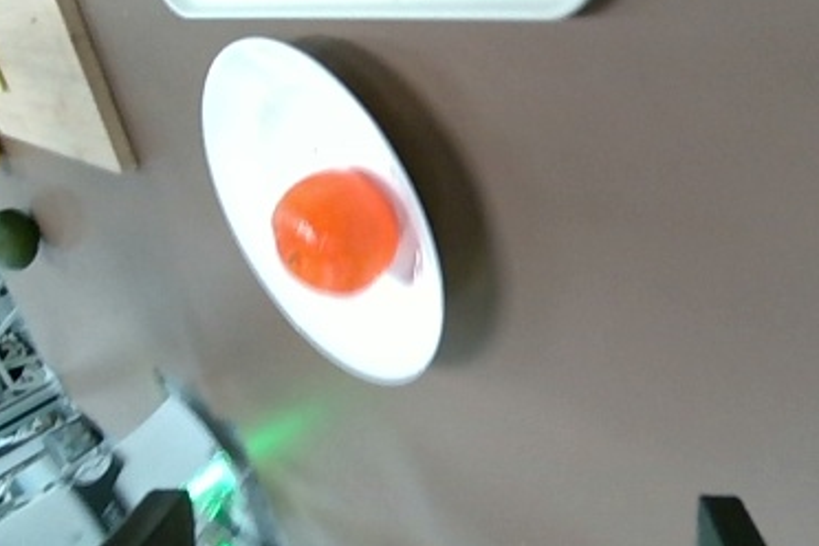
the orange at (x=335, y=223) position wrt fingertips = 82 millimetres to the left / 14 millimetres up / 309 millimetres forward.
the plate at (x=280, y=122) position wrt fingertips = 129 millimetres to the left / 67 millimetres up / 384 millimetres forward.
